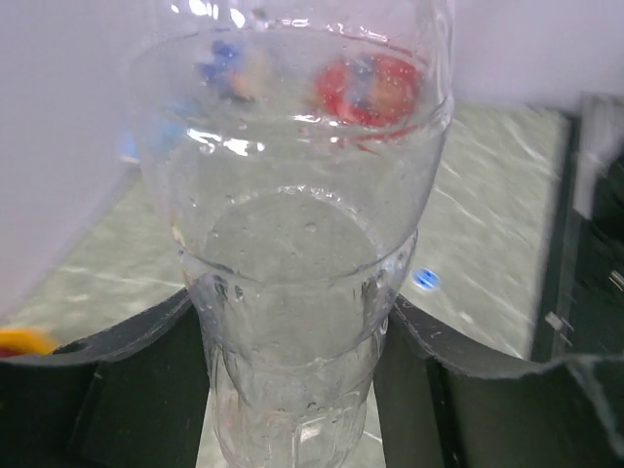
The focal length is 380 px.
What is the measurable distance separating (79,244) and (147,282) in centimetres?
17.8

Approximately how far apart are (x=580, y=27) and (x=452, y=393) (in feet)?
2.43

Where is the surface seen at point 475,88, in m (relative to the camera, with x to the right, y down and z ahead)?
(0.315, -0.284, 0.726)

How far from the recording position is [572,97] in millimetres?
670

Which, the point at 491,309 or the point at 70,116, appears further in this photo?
the point at 70,116

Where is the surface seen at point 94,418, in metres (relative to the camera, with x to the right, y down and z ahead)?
(-0.035, 0.030, 0.062)

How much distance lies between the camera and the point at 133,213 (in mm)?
684

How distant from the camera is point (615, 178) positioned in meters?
0.43

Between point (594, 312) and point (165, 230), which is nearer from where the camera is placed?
point (594, 312)

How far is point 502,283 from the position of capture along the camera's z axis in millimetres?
495

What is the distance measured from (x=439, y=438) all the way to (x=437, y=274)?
18.59 inches

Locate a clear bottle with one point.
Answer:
(292,224)

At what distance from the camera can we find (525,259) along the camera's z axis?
0.51m

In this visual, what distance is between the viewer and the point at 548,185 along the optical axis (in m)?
0.57

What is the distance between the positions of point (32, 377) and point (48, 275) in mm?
711

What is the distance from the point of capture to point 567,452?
0.123 feet

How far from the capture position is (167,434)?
92mm

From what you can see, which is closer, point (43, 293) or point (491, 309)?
point (491, 309)
